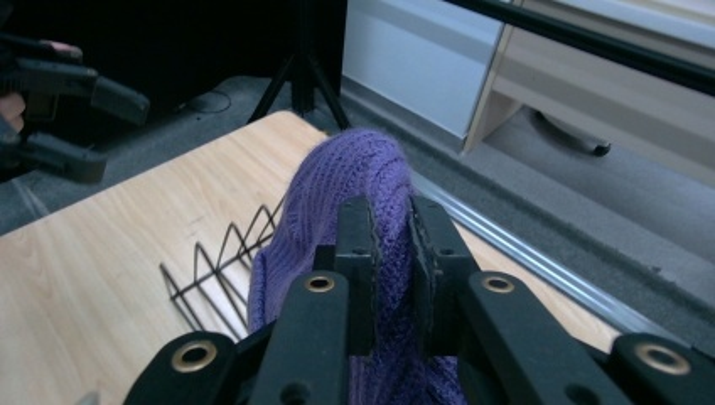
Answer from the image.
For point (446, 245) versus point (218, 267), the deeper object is point (218, 267).
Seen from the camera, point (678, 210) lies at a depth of 145.4 cm.
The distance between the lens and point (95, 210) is 53.8 cm.
